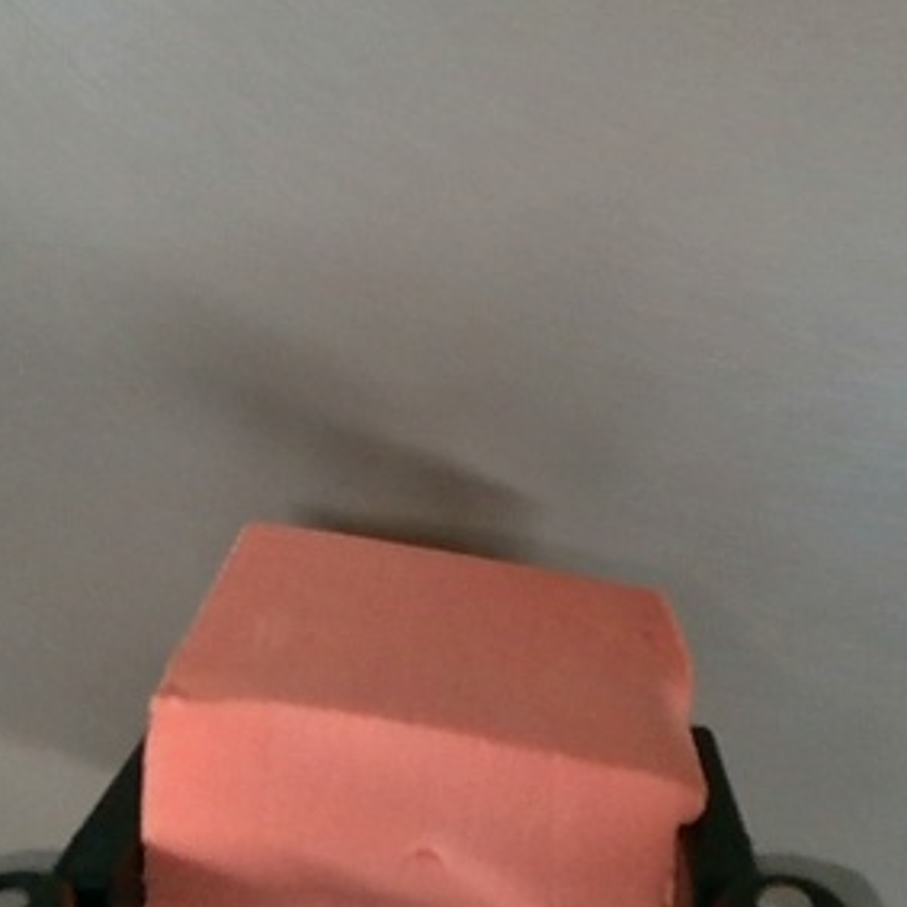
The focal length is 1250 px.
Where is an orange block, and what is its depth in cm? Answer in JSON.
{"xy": [424, 790], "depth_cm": 12.5}
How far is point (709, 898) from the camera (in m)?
0.12
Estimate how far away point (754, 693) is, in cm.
22.2
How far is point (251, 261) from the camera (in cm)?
19.9
